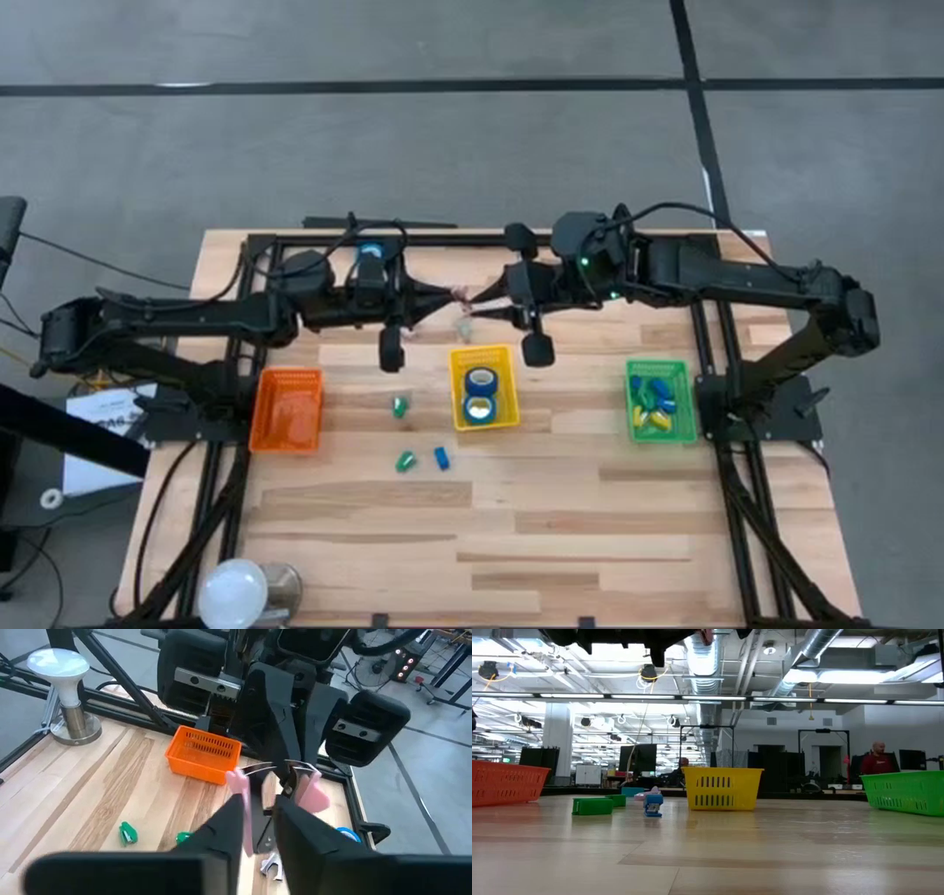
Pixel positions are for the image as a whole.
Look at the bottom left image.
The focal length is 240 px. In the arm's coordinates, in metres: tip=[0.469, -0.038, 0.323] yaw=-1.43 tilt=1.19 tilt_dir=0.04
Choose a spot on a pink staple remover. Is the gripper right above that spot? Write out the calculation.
Pink staple remover: at (313, 793)
Going straight down, the gripper lands at: (251, 818)
Gap right in the picture: about 0.030 m
Gap up in the picture: about 0.011 m
Picture right, in the arm's axes = (cos(yaw), sin(yaw)) = (cos(-1.43), sin(-1.43)) = (0.140, -0.990)
Picture up, in the arm's axes = (-sin(yaw), cos(yaw)) = (0.990, 0.140)
Move = gap right * picture right + gap up * picture up = 0.030 * (0.140, -0.990) + 0.011 * (0.990, 0.140) = (0.015, -0.028) m
Goal = tip + move = (0.469, -0.038) + (0.015, -0.028) = (0.484, -0.066) m
Length of the move = sqrt(0.015^2 + (-0.028)^2) = 0.032 m
Lined up (within 0.02 m)? 0.032 >= 0.02, so no
